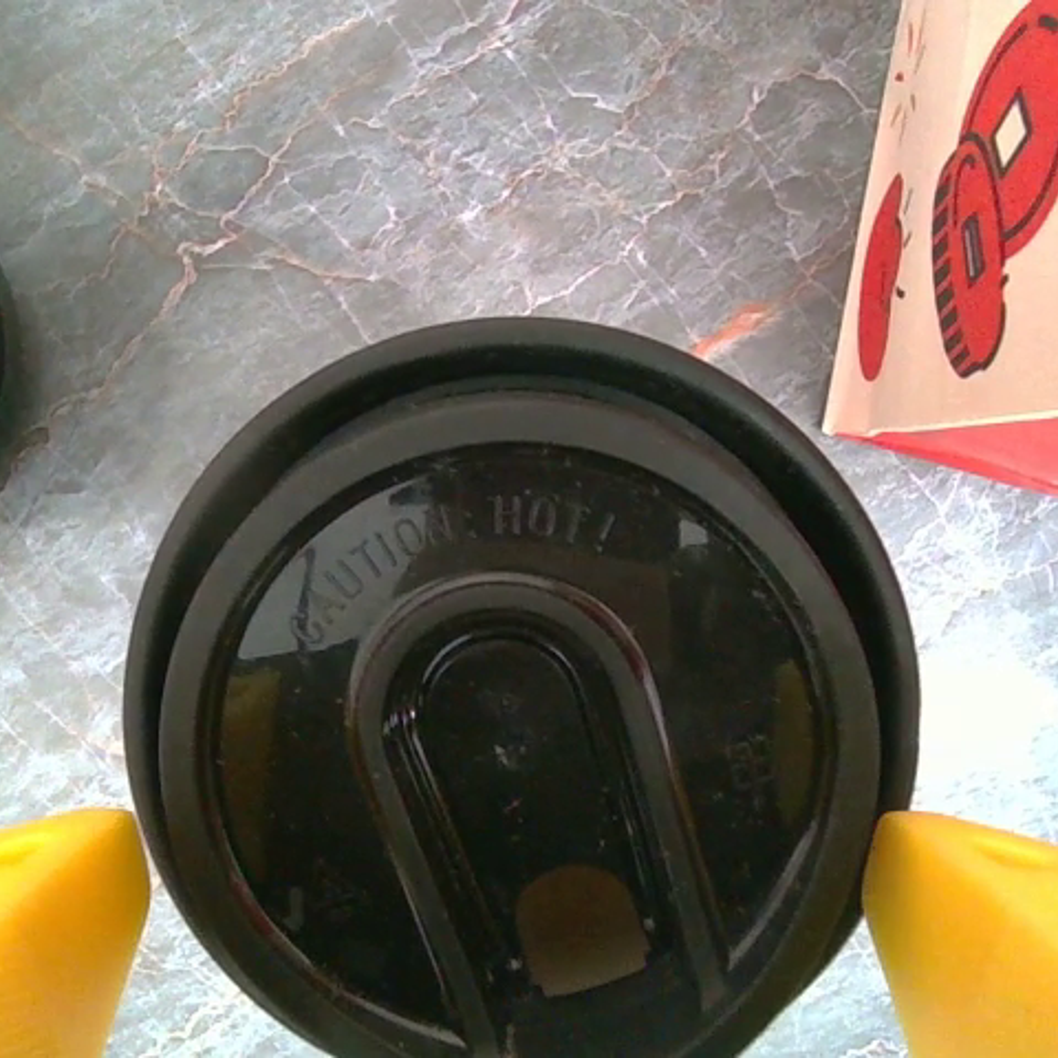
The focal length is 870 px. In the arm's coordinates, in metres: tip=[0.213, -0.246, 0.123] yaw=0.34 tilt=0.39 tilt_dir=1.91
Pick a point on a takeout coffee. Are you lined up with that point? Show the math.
Takeout coffee: at (525, 730)
Going straight down, the gripper lands at: (502, 851)
Gap right in the picture ~ 0.003 m
Gap up in the picture ~ 0.014 m
Picture right, in the arm's axes = (cos(yaw), sin(yaw)) = (cos(0.34), sin(0.34)) = (0.943, 0.333)
Picture up, in the arm's axes = (-sin(yaw), cos(yaw)) = (-0.333, 0.943)
Move = gap right * picture right + gap up * picture up = 0.003 * (0.943, 0.333) + 0.014 * (-0.333, 0.943) = (-0.002, 0.014) m
Target = tip + move = (0.213, -0.246) + (-0.002, 0.014) = (0.211, -0.232) m
Distance to move = sqrt((-0.002)**2 + 0.014**2) = 0.014 m
Lined up (within 0.02 m)? 0.014 < 0.02, so yes
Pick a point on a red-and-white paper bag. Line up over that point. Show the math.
Red-and-white paper bag: at (1054, 199)
Going straight down, the gripper lands at: (502, 851)
Gap right in the picture ~ 0.073 m
Gap up in the picture ~ 0.076 m
Picture right, in the arm's axes = (cos(yaw), sin(yaw)) = (cos(0.34), sin(0.34)) = (0.943, 0.333)
Picture up, in the arm's axes = (-sin(yaw), cos(yaw)) = (-0.333, 0.943)
Move = gap right * picture right + gap up * picture up = 0.073 * (0.943, 0.333) + 0.076 * (-0.333, 0.943) = (0.044, 0.096) m
Target = tip + move = (0.213, -0.246) + (0.044, 0.096) = (0.257, -0.150) m
Distance to move = sqrt(0.044**2 + 0.096**2) = 0.106 m
Lined up to begin with (within 0.02 m)? 0.106 >= 0.02, so no
